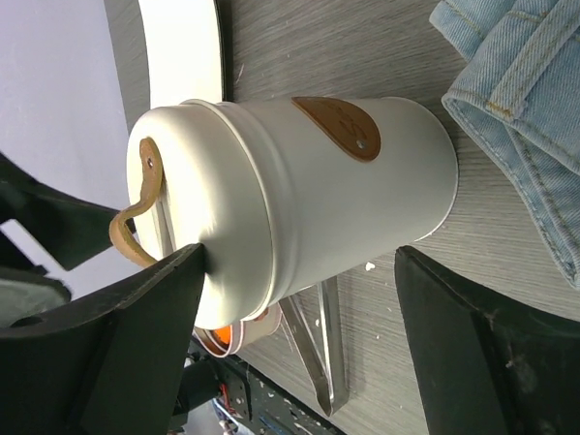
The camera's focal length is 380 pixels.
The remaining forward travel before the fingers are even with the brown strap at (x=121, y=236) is 0.4 inches.
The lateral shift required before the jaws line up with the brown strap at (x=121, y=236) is 3.0 inches left.
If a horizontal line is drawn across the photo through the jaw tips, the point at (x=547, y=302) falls below it.
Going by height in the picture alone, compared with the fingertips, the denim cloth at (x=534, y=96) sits higher.
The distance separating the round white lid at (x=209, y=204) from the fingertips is 1.5 inches.
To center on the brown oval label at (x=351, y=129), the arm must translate right.
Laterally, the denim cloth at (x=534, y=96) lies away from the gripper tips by 3.7 inches right.
